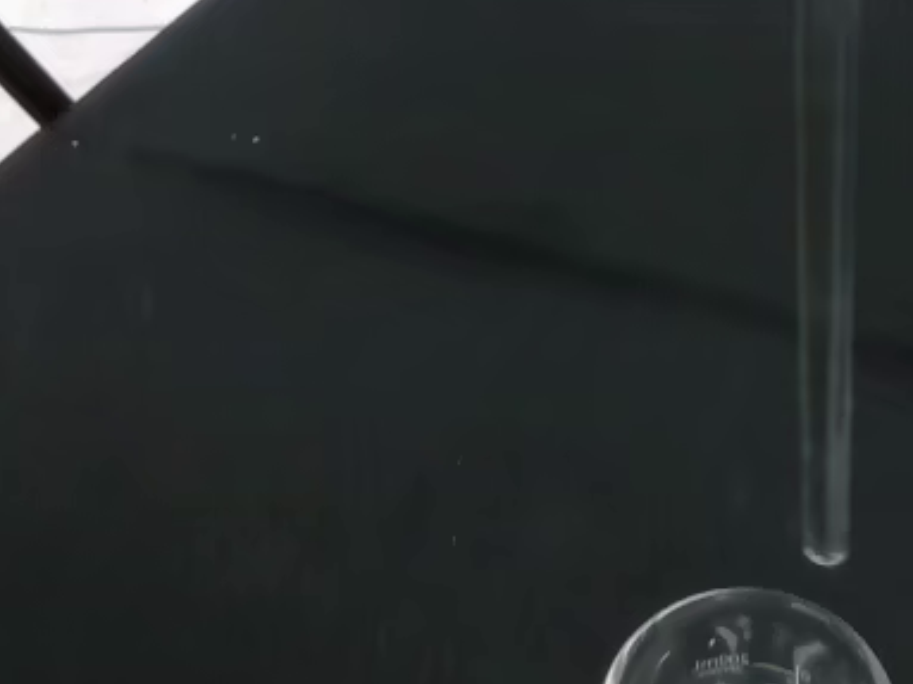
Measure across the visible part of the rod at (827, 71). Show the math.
Physical span ≈ 2.8 cm
Opposite edges: (798, 71), (857, 72)
Span in pixels = sqrt((857 - 798)^2 + (72 - 71)^2) = 59 px
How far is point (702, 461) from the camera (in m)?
0.504
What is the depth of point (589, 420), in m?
0.518
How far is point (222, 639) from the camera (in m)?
0.453
